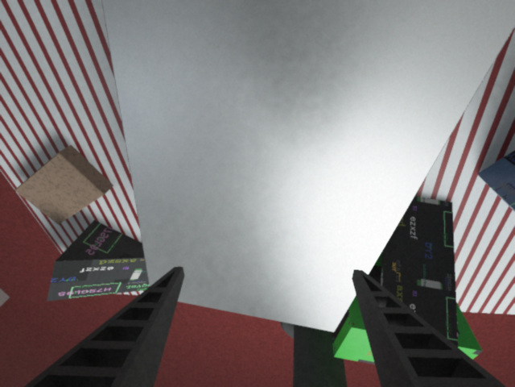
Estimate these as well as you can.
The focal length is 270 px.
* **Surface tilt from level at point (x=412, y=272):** 52 deg
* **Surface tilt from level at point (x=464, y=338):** 90 deg
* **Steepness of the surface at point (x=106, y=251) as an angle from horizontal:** 90 deg
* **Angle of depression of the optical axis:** 54 deg
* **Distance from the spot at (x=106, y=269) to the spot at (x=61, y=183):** 102 mm
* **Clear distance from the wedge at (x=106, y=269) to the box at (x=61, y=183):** 19 mm
